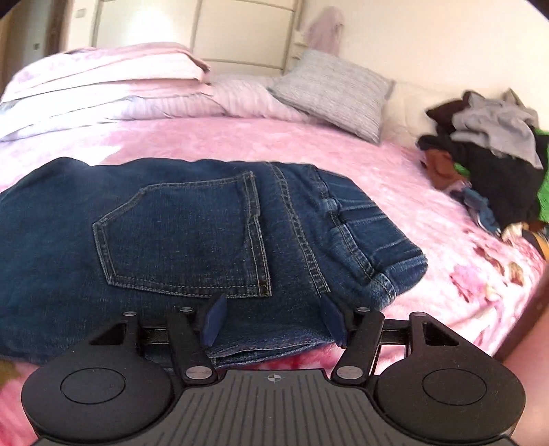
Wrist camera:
Prompt: How far off is the grey pillow seen at (333, 93) from whoever took this picture? In m, please.
Response: 0.758 meters

Prompt: What depth does the camera see the jeans seen at (178, 233) at? In m, please.
Response: 0.177 meters

Prompt: From the camera's point of view, which is nearer: point (409, 120) or point (101, 341)?
Response: point (101, 341)

Prompt: Give an estimate of the distance between point (483, 205) and the grey pillow seen at (333, 93). In m, please.
Response: 0.615 meters

Prompt: please estimate depth for point (337, 105)
In m, please.
Response: 0.757 meters

Prompt: Estimate depth: point (483, 205). In m, please.
Response: 0.367 meters

Prompt: depth of point (354, 135)
In m, please.
Response: 0.845 meters

